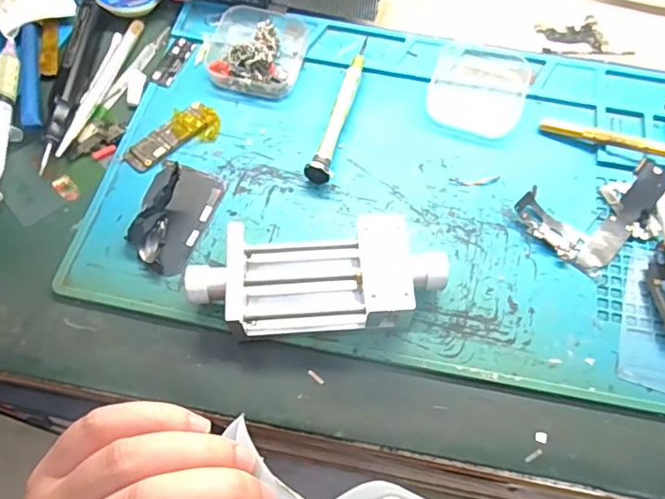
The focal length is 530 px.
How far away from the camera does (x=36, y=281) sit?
0.313 m

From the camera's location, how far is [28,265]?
319 millimetres

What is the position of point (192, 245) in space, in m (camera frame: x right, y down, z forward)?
(-0.084, -0.002, 0.323)

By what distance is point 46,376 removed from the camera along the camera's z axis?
0.288 metres

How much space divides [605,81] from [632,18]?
0.095 meters

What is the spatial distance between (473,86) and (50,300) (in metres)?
0.305

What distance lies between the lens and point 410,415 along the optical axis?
27.6cm

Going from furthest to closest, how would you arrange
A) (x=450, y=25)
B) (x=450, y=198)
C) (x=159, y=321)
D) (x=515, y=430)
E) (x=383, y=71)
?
1. (x=450, y=25)
2. (x=383, y=71)
3. (x=450, y=198)
4. (x=159, y=321)
5. (x=515, y=430)

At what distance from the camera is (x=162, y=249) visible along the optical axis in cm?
31.9

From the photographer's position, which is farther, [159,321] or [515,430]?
[159,321]

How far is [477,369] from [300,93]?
22.0 centimetres

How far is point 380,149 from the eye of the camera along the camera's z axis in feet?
1.175

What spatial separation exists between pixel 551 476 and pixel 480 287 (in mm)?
107

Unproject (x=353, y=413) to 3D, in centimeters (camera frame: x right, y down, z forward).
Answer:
(1.1, 8.7, 27.7)

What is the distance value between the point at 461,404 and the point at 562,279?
10.0 cm

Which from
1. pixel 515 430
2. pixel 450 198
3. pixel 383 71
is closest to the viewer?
pixel 515 430

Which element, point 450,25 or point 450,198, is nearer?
point 450,198

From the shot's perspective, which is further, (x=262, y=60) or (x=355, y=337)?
(x=262, y=60)

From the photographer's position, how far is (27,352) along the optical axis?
0.295 metres

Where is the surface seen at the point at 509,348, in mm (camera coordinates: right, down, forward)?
(99, 56, 292)

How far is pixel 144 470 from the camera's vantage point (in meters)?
0.184

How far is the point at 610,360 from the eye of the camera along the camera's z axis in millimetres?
287

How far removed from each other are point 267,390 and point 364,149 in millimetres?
170
